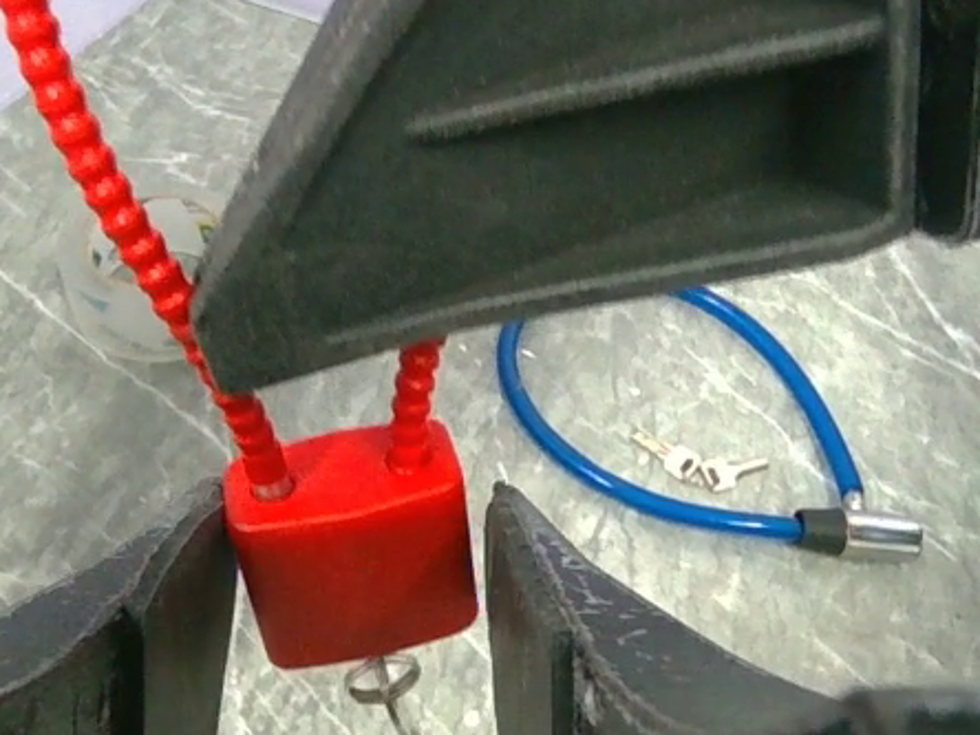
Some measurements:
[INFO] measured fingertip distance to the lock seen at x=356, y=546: 0.016 meters.
